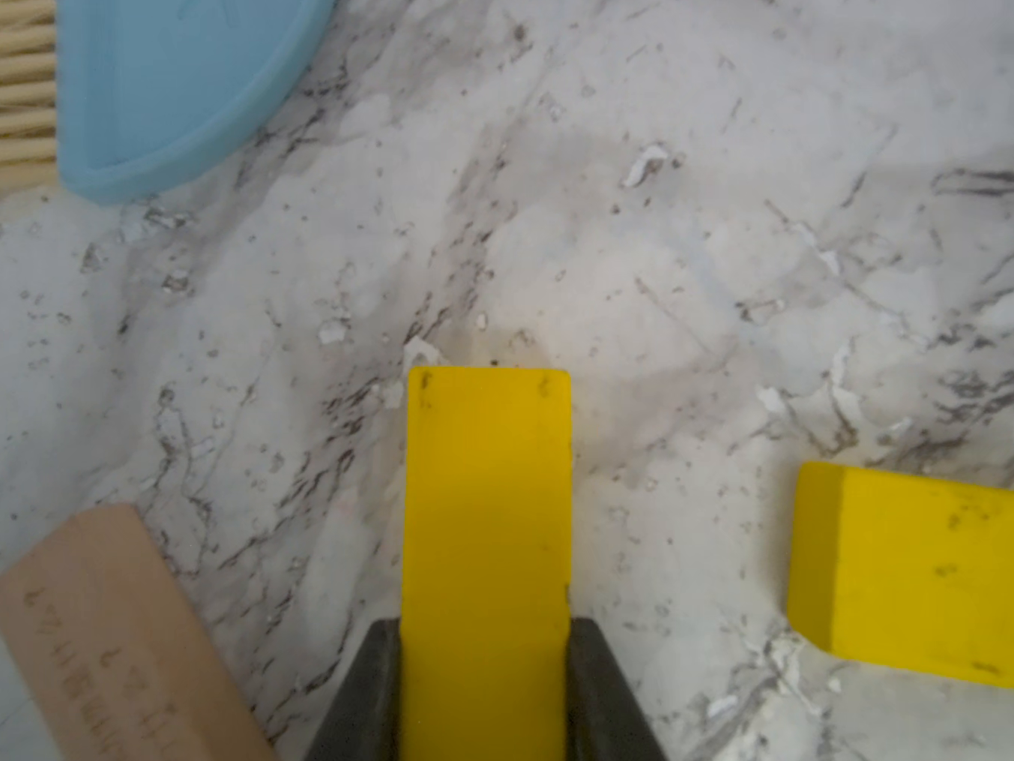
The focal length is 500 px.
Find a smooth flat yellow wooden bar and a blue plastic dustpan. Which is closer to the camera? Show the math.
Smooth flat yellow wooden bar: pixel (486, 498), depth ≈ 8.6 cm
Blue plastic dustpan: pixel (197, 39), depth ≈ 11.5 cm
Depths: 8.6 < 11.5
Closer to the camera: smooth flat yellow wooden bar
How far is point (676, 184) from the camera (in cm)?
10.9
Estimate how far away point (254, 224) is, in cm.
11.6
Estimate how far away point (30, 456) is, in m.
0.12
